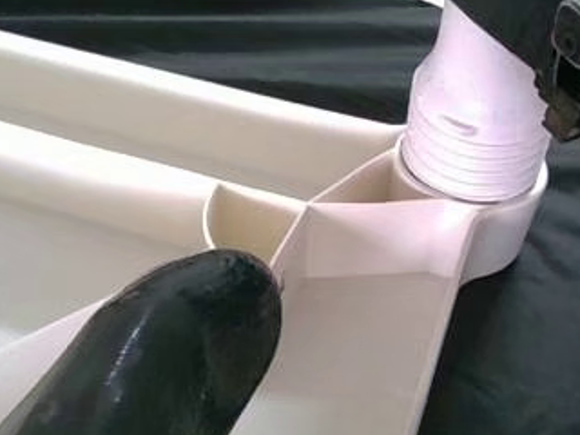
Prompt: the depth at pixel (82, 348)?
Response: 7.3 centimeters from the camera.

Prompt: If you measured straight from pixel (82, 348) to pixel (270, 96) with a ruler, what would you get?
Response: Somewhere around 29.1 centimeters.

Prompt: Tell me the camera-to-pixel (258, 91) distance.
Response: Pixel (258, 91) sits about 36.0 centimeters away.

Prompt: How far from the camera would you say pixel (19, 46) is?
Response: That's 34.2 centimeters.

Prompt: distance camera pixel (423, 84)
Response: I'd estimate 25.5 centimeters.

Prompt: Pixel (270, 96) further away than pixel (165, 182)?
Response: yes

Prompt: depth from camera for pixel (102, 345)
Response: Its depth is about 7.3 centimeters.

